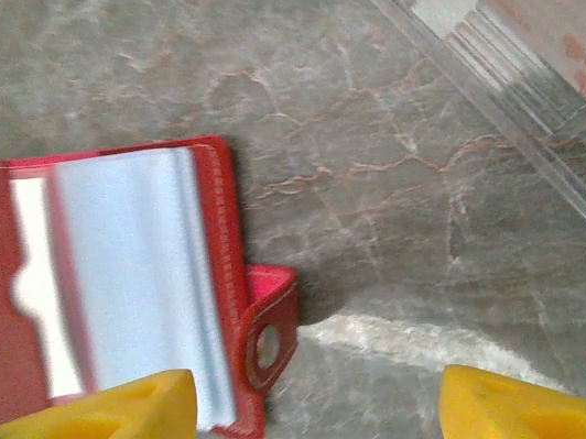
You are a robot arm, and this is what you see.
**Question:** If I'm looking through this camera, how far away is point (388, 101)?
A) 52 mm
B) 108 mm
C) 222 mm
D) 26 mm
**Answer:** B

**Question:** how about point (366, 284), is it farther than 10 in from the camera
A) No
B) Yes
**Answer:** A

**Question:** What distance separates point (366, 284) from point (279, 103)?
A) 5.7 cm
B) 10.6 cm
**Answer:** A

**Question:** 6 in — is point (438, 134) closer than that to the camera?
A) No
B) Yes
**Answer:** B

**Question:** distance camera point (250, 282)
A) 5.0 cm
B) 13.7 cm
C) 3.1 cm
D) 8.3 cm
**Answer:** B

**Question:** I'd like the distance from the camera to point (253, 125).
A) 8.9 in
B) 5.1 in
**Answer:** B

